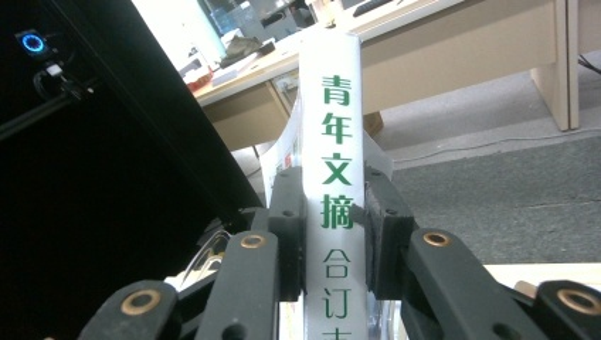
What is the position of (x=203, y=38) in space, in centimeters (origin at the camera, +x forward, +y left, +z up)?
(462.1, 145.9, 198.4)

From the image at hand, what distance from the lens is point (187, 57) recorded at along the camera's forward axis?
14.683 ft

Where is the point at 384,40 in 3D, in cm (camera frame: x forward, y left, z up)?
(128.5, -35.3, 54.6)

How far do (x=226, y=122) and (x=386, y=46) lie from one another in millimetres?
1014

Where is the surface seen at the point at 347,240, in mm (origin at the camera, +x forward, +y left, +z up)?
(93, -14, -21)

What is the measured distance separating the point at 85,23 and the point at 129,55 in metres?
0.181

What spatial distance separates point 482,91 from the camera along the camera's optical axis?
184.1cm

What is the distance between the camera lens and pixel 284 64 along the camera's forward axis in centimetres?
148.0

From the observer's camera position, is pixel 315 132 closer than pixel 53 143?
Yes

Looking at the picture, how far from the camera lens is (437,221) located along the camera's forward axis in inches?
49.50

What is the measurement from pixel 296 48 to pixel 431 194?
3.110 ft

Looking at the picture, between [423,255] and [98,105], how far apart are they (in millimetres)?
1571

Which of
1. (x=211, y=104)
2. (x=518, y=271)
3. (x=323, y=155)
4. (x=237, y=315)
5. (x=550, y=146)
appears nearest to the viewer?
(x=237, y=315)

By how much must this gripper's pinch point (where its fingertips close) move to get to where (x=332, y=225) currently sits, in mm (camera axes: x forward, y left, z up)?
(-20, -1, -10)

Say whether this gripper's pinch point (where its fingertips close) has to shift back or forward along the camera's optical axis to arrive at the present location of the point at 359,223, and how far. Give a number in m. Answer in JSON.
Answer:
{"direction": "back", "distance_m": 0.019}

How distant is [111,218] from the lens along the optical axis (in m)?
1.322

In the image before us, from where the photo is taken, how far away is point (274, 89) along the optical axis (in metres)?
1.600

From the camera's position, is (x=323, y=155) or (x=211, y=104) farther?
(x=211, y=104)

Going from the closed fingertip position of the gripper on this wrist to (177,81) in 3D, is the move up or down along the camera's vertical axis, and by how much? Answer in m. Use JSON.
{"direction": "up", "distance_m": 0.386}

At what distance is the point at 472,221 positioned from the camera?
1.185 meters

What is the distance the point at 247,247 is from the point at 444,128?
1.874 metres

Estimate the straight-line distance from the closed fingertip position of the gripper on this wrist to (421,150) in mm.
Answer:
1686

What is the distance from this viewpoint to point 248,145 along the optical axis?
6.347ft

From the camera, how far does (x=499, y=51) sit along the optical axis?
1.196 metres

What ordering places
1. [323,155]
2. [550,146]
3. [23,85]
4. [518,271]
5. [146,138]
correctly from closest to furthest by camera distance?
[323,155], [518,271], [23,85], [550,146], [146,138]

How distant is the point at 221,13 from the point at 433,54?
4.355 m

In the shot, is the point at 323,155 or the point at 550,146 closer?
the point at 323,155
